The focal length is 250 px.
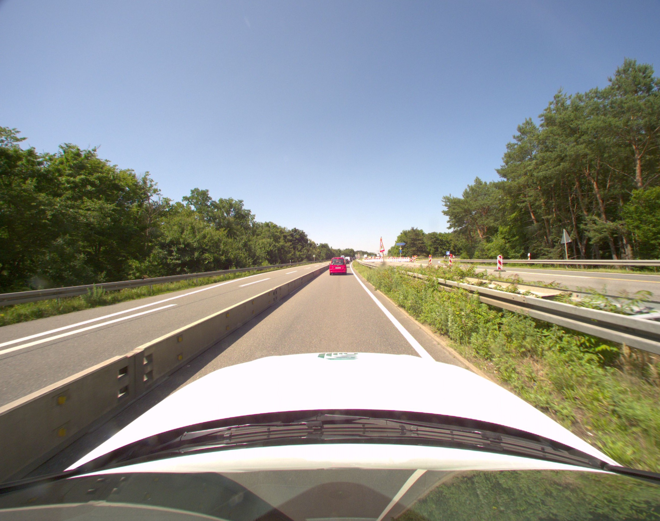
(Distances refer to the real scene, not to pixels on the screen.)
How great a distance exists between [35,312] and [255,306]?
6463mm

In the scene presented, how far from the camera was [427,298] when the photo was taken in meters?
5.93

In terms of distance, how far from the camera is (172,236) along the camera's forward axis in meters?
20.4

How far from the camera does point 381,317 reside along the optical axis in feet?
20.7

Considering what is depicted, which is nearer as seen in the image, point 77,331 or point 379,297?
point 77,331

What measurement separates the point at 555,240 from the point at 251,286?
1252 inches

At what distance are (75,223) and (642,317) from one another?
25788 mm

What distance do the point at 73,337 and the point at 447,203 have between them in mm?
50195

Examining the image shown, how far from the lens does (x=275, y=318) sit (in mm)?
6376

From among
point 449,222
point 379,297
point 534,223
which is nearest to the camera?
point 379,297

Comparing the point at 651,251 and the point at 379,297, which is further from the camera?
the point at 651,251

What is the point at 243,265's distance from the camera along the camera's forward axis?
28.5 m

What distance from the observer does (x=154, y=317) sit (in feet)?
22.1

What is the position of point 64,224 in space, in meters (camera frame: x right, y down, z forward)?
(-18.34, -2.33, 16.76)

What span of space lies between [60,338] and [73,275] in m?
12.5

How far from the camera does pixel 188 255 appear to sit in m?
21.0

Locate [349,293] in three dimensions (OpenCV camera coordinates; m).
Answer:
(0.65, 1.49, 10.65)

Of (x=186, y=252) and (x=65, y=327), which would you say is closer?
(x=65, y=327)

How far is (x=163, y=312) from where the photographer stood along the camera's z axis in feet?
24.2

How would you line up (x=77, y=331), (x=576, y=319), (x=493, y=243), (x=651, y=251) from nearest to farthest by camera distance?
(x=576, y=319), (x=77, y=331), (x=651, y=251), (x=493, y=243)

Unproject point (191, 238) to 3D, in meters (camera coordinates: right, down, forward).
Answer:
(-13.02, -1.83, 22.39)

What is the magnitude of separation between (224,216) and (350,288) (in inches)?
1727

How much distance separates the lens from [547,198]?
97.0 ft
